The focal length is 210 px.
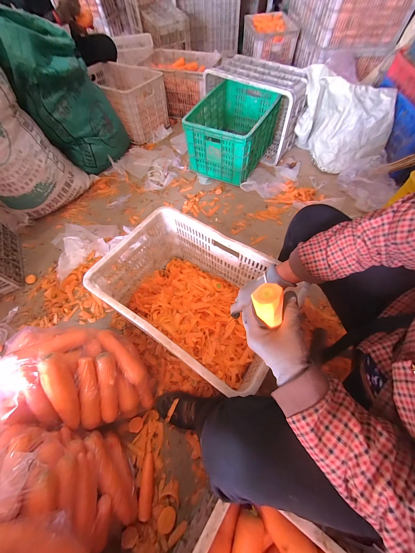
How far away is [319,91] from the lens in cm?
97.5

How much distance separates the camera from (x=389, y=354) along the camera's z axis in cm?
31.3

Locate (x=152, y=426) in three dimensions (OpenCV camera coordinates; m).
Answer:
(-0.165, 0.446, 0.620)

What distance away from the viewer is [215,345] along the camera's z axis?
665 mm

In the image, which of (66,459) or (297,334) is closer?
(297,334)

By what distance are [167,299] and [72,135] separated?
96.8cm

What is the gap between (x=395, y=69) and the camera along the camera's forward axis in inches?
40.26

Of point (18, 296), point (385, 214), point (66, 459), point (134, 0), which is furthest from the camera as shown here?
point (134, 0)

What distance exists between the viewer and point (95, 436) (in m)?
0.51

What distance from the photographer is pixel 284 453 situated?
254 mm

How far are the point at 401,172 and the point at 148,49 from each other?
1832 mm

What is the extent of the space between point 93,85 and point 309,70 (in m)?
1.05

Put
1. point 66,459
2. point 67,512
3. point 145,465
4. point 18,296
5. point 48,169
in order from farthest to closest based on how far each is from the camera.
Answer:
point 48,169 > point 18,296 > point 145,465 > point 66,459 > point 67,512

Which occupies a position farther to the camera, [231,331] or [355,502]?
[231,331]

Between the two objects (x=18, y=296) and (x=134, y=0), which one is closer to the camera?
(x=18, y=296)

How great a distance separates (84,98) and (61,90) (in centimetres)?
11.6

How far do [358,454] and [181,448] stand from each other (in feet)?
1.74

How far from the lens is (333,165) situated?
1.12 meters

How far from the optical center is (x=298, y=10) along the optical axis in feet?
5.51

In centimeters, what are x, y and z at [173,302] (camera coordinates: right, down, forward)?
(-12.0, 9.2, 73.7)

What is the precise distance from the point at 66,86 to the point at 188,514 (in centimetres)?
156.0

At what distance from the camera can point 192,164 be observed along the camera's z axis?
1.17 metres

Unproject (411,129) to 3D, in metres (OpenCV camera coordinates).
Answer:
(0.925, -0.668, 0.943)
